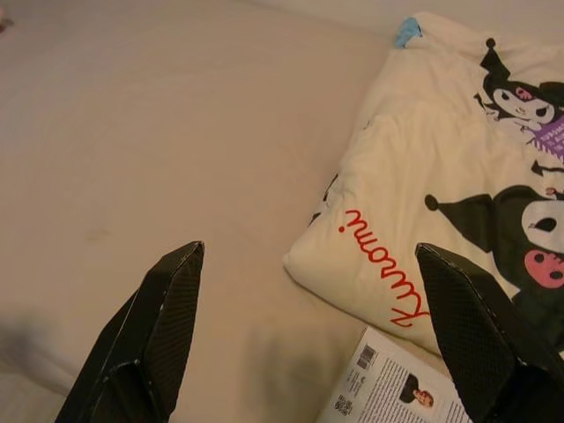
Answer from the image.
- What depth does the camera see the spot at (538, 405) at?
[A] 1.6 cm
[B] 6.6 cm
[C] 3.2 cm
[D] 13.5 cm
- B
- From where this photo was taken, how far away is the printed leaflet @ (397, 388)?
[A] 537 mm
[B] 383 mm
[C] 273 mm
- B
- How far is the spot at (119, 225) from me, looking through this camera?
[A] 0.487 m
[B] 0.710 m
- A
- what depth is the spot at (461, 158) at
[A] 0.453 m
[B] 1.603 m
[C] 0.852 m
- A
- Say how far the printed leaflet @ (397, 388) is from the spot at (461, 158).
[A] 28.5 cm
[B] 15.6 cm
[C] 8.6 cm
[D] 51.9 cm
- A
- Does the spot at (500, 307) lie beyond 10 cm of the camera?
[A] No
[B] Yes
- A
